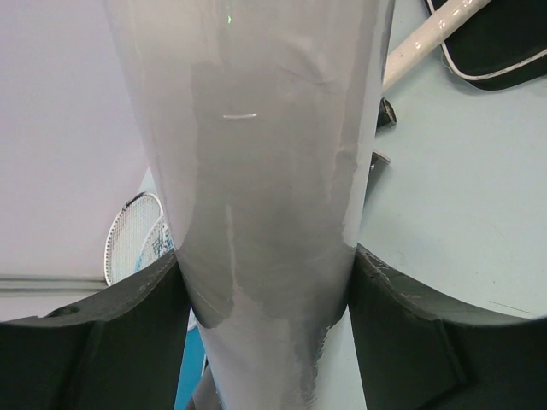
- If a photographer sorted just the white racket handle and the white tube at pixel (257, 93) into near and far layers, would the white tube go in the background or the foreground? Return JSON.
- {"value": "the foreground"}
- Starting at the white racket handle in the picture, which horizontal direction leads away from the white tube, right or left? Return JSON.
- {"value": "right"}
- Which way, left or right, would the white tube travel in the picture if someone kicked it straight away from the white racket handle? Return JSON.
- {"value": "left"}
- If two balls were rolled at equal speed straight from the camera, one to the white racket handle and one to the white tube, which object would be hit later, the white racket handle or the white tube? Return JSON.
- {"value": "the white racket handle"}
